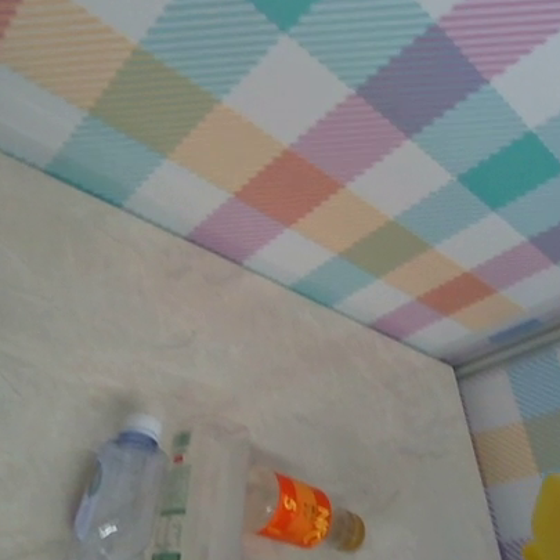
Input: Turn the picture a full 360 degrees. Is the orange-labelled bottle @ column 300, row 508 now to the right or left of the bluish bottle @ column 115, row 495?
Output: Right.
Input: If the bluish bottle @ column 115, row 495 and the orange-labelled bottle @ column 300, row 508 traded places, would the bluish bottle @ column 115, row 495 then be on the left or right of the orange-labelled bottle @ column 300, row 508 in the photo?
Output: Right.
